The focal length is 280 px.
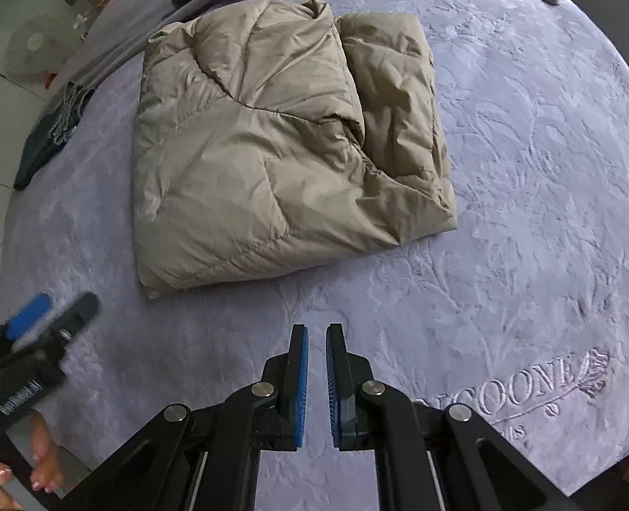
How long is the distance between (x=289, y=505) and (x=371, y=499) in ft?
0.252

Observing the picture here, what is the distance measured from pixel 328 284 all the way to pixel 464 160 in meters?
0.167

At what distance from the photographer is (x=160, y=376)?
271 mm

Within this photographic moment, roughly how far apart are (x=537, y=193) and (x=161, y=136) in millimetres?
339

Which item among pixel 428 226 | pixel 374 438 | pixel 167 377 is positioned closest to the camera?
pixel 374 438

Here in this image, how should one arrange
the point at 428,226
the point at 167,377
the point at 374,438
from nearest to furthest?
the point at 374,438, the point at 428,226, the point at 167,377

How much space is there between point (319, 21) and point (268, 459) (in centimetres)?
37.7

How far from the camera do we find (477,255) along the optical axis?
206 mm

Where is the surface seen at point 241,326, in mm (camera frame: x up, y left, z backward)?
(-65, 67, -251)

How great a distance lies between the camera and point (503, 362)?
0.177 metres

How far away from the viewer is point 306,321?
0.765ft

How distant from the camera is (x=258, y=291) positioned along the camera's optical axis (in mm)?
254

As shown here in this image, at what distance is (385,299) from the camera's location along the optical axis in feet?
0.717

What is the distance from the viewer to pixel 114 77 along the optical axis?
0.463 meters

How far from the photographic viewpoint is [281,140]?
17.4cm

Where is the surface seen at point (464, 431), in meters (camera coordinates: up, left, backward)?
(-0.044, -0.038, -0.054)

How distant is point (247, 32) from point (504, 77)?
278 mm

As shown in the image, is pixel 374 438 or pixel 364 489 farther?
pixel 364 489

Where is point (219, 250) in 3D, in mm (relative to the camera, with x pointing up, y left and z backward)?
(3, 58, -167)

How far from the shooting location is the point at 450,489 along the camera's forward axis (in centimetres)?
4.5

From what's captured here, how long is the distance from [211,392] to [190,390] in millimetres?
30

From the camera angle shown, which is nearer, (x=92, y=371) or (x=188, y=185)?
(x=188, y=185)
